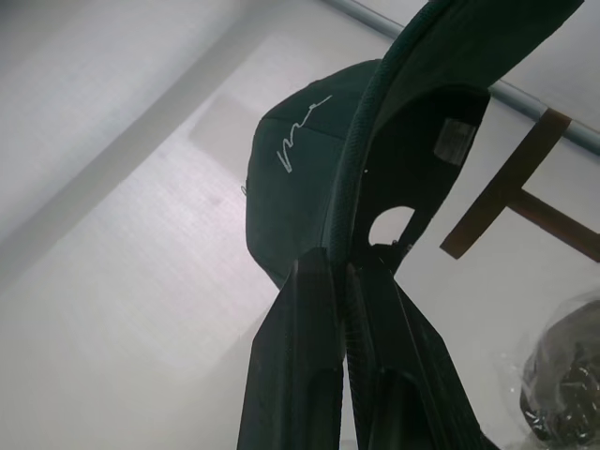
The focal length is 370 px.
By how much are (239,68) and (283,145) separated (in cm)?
58.6

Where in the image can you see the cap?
(300, 179)

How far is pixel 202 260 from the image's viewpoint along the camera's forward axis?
595mm

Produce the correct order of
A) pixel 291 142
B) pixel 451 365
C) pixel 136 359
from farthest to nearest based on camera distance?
pixel 136 359 → pixel 291 142 → pixel 451 365

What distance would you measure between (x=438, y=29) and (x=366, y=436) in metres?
0.097

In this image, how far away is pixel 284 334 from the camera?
0.069 meters

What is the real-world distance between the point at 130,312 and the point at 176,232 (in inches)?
5.83

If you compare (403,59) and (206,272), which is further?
(206,272)

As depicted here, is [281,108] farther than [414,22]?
Yes

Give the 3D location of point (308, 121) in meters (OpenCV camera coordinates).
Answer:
(0.004, -0.047, 0.164)

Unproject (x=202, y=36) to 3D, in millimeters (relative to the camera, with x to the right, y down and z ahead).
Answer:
(-188, -369, 702)

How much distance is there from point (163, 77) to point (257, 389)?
0.736 metres

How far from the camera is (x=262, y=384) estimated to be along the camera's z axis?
0.215 ft

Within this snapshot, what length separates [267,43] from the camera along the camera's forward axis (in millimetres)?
696

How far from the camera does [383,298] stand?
0.244ft

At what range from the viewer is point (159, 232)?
0.612 metres

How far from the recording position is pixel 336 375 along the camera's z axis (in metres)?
0.062

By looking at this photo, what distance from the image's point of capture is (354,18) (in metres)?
0.694
